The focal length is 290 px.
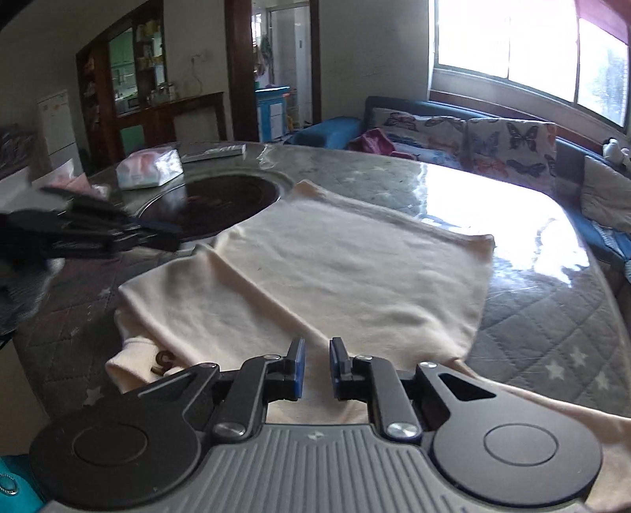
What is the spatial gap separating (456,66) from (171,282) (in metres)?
2.755

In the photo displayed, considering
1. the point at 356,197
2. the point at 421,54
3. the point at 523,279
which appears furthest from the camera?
the point at 421,54

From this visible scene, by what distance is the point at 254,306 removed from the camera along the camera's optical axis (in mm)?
234

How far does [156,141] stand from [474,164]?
246.1cm

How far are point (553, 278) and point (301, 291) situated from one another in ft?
0.966

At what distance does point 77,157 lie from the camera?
2.666 metres

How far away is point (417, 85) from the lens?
1572 millimetres

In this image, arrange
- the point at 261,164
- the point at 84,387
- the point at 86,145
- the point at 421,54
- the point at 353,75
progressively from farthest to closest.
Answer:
the point at 86,145, the point at 353,75, the point at 421,54, the point at 261,164, the point at 84,387

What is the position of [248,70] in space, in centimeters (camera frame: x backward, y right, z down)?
(-203.9, -58.4, -175.5)

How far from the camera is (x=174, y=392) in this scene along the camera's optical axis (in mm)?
73

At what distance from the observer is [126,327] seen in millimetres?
208

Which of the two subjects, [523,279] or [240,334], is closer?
[240,334]

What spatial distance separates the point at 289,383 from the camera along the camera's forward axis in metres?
0.092

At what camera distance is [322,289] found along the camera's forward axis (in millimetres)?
254

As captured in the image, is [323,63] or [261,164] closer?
[261,164]

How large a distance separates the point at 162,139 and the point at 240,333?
2688mm

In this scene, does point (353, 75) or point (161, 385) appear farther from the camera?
point (353, 75)

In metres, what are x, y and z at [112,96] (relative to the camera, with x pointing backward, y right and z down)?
(-2.658, -2.729, -2.372)

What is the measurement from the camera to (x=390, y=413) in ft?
0.206

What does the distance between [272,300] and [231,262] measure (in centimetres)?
8.1

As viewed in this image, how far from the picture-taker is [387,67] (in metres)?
1.560

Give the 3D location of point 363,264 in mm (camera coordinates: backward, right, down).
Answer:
(-280, 45, -9)

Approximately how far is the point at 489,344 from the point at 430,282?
81 mm
